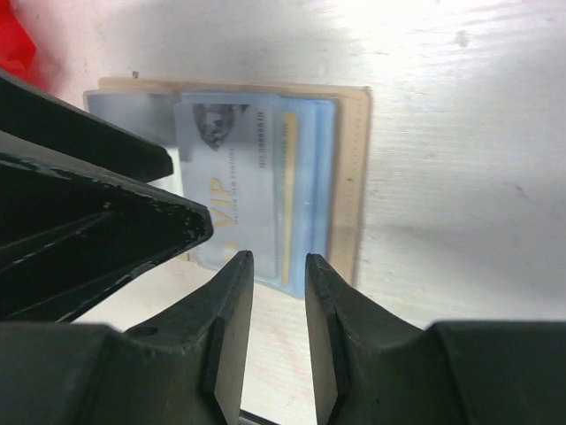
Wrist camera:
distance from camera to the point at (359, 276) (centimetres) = 18.5
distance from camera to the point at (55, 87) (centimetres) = 25.0
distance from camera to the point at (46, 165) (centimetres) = 9.9
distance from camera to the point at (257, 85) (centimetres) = 17.9
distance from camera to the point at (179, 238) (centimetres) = 13.1
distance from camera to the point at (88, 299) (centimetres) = 11.7
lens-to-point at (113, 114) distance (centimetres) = 23.2
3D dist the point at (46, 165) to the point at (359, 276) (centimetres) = 13.7
